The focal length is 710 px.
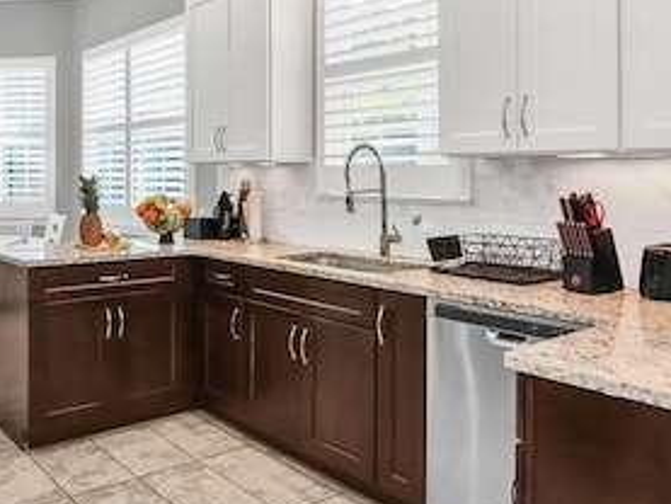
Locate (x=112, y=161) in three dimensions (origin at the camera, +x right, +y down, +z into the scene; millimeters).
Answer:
(-1955, -794, 5924)

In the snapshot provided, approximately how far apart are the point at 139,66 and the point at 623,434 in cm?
482

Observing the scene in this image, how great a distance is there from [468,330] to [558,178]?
2.71ft

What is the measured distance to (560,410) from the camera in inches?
66.7

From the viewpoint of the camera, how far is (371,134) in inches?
142

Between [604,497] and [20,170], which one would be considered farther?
[20,170]

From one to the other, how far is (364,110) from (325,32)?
52 cm

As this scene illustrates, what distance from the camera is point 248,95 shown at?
12.6ft

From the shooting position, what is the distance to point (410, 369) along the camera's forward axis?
274 centimetres

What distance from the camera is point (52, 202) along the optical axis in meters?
6.59

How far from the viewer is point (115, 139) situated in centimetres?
588

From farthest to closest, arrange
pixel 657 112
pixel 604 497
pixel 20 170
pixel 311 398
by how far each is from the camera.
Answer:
1. pixel 20 170
2. pixel 311 398
3. pixel 657 112
4. pixel 604 497

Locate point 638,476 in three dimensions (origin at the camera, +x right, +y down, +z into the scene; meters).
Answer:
(0.59, 0.43, 1.59)

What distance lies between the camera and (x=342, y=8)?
3.67 metres

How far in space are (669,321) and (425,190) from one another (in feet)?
4.63

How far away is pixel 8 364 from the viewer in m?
3.41

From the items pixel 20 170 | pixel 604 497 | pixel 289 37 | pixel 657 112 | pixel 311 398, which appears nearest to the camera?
pixel 604 497

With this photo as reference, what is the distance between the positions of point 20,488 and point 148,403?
845mm

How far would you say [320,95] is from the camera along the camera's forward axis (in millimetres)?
3825

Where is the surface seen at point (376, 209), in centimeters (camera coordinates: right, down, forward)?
(19, -23, 367)

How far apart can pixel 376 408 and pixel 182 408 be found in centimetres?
137

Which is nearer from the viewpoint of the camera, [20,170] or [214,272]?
[214,272]

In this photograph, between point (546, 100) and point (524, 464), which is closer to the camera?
point (524, 464)
